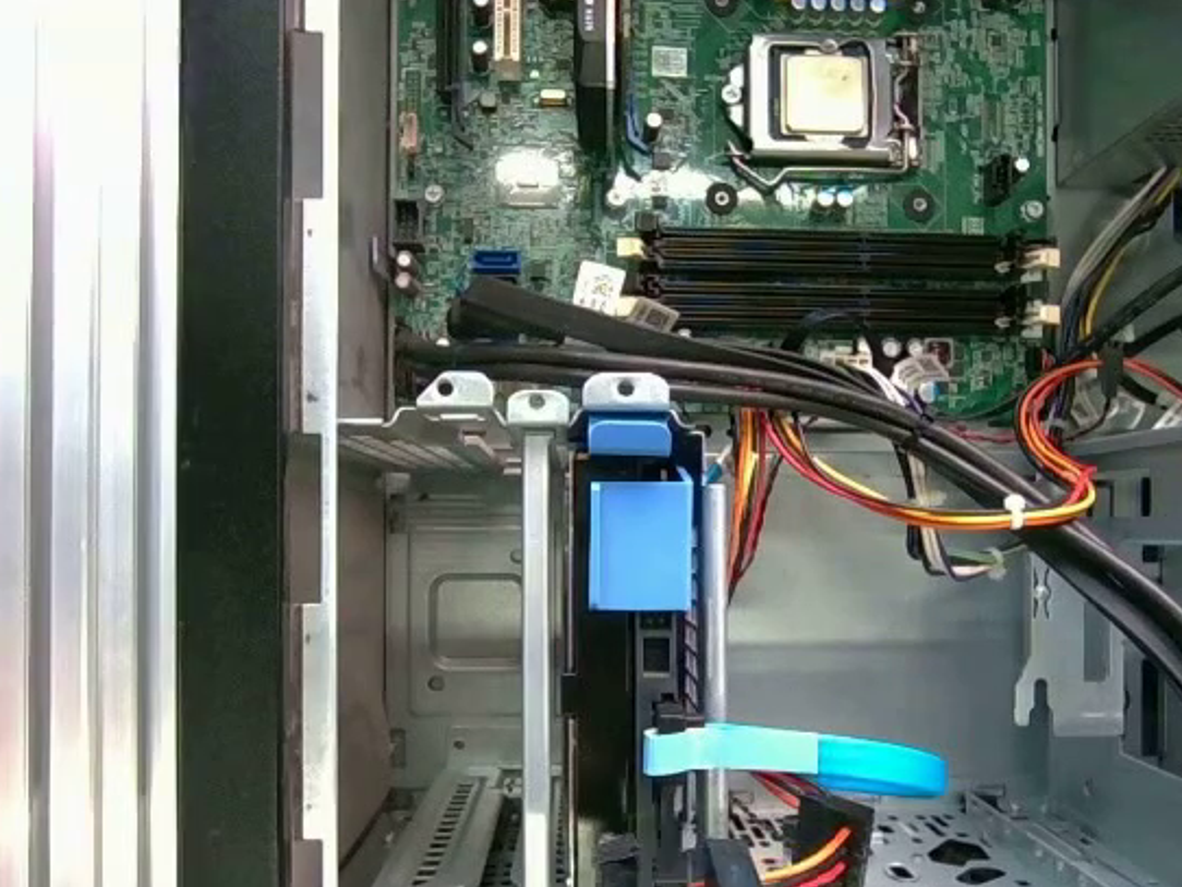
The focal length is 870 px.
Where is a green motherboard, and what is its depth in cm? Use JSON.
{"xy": [491, 166], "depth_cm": 31.5}
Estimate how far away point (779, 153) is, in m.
0.316
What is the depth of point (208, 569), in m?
0.154
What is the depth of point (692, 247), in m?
0.311
